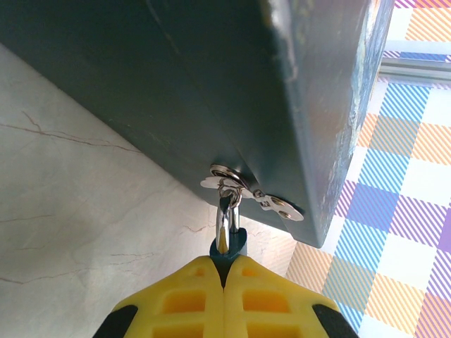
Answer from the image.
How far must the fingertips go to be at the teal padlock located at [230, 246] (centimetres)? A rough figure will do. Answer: 1
